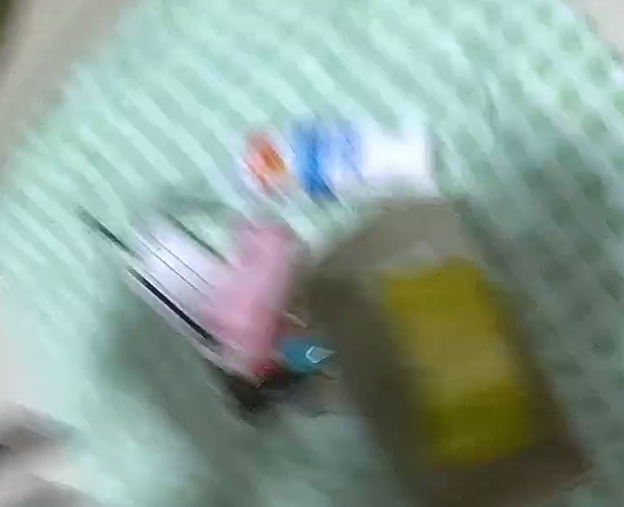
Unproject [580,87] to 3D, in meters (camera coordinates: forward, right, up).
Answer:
(0.293, 0.165, 0.115)

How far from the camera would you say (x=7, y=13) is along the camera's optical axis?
0.57 metres

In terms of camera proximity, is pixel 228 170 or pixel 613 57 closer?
pixel 613 57

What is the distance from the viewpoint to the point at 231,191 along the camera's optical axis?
38.6 centimetres

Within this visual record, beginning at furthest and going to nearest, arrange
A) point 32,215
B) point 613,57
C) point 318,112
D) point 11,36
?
point 11,36, point 32,215, point 318,112, point 613,57

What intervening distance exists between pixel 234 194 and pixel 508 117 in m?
0.20

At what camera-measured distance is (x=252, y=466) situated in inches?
14.22

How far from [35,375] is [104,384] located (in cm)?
10.7

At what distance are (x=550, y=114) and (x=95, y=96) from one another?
1.243 feet

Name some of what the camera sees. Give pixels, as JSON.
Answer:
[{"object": "yellow tape roll", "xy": [457, 363]}]

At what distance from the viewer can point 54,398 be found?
0.45 metres

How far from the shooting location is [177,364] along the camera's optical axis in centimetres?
39.1

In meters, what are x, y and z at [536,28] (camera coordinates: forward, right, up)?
(0.310, 0.145, 0.160)

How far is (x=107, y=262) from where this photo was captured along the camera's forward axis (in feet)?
1.41

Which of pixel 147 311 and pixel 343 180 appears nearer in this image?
pixel 343 180

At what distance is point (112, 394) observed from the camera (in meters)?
0.42

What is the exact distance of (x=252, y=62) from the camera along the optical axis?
0.39m

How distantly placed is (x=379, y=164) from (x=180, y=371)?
0.697 ft
